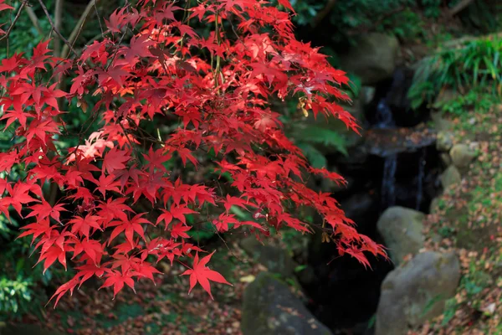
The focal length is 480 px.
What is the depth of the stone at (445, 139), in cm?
636.7
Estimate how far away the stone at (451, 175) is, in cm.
607.8
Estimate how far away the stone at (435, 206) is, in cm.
598.8
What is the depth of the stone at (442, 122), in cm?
689.1
